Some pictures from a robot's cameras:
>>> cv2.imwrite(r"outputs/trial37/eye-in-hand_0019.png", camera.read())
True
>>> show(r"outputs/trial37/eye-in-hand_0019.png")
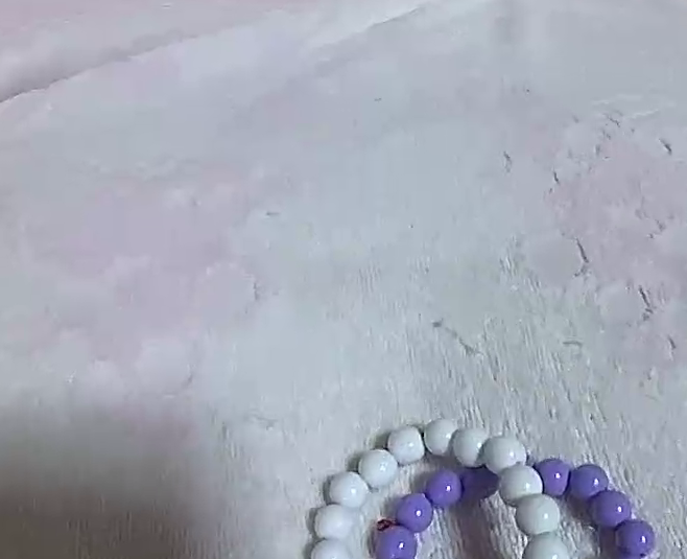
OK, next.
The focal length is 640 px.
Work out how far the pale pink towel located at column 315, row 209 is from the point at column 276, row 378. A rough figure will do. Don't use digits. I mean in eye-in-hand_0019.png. Seven centimetres
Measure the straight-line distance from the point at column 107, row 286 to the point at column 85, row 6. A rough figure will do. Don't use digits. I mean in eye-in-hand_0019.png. Thirty centimetres
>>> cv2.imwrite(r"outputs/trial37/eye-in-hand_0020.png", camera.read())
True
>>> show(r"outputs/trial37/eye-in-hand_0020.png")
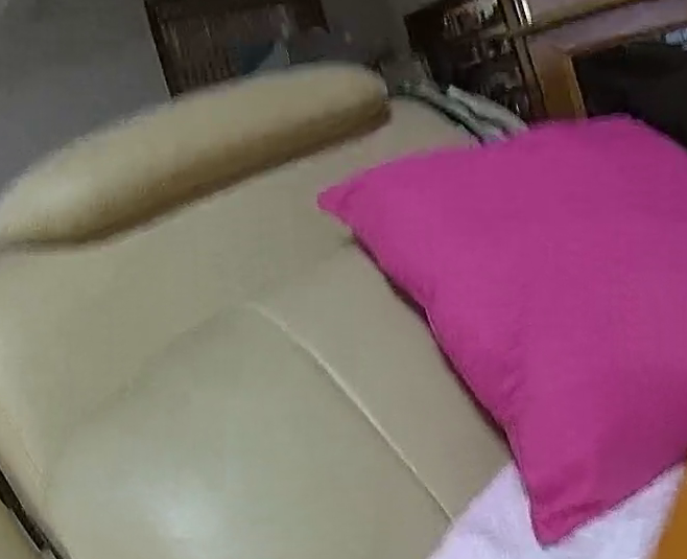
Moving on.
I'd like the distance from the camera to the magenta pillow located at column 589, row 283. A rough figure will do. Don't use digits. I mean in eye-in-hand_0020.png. Forty-seven centimetres
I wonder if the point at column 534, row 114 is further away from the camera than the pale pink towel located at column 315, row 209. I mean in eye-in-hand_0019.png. Yes
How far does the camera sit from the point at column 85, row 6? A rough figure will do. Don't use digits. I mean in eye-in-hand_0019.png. Forty centimetres
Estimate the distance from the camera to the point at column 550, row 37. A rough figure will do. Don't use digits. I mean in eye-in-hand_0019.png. Thirty-six centimetres
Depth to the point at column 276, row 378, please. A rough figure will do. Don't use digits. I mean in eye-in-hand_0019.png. Seventeen centimetres
